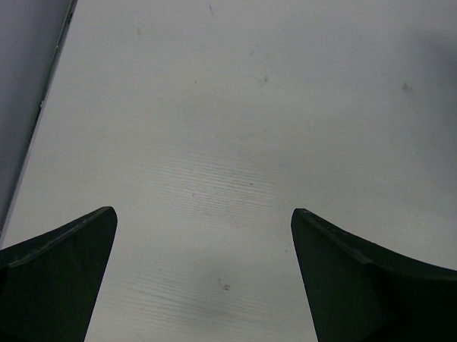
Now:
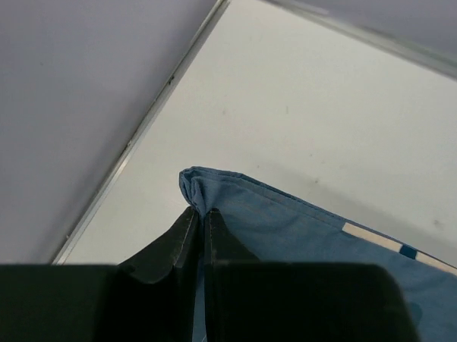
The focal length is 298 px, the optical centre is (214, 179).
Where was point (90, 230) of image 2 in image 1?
[20, 213]
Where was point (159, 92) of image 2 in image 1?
[58, 34]
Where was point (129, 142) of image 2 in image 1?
[41, 104]
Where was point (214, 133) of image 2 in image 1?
[134, 59]
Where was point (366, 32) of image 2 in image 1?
out of view
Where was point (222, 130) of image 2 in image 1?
[142, 53]
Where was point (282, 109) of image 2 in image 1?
[205, 11]
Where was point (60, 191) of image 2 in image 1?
out of view
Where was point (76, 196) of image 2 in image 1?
out of view
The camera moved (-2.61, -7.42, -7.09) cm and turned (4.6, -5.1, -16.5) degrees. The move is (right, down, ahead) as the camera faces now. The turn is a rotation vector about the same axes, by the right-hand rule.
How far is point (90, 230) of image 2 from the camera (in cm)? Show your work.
In image 1: (20, 213)
Lens distortion: small
With the camera's turn undone = (20, 213) rotated by (-4.6, 5.1, 16.5) degrees = (50, 184)
Shift in y = 184 - 230 = -46 px
Pixels from centre = 184 - 179 = 5 px
Depth = (focal length · move down - pixels from centre · move ahead) / shift = (298 · (-7.42) - 5 · (-7.09)) / (-46) = (-2211.16 - (-35.45)) / (-46) = -2175.71 / (-46) = 47.3 cm
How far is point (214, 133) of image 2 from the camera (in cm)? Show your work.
In image 1: (134, 59)
Lens distortion: small
With the camera's turn undone = (134, 59) rotated by (-4.6, 5.1, 16.5) degrees = (196, 74)
Shift in y = 74 - 133 = -59 px
Pixels from centre = 74 - 179 = -105 px
Depth = (focal length · move down - pixels from centre · move ahead) / shift = (298 · (-7.42) - (-105) · (-7.09)) / (-59) = (-2211.16 - 744.45) / (-59) = -2955.61 / (-59) = 50.1 cm
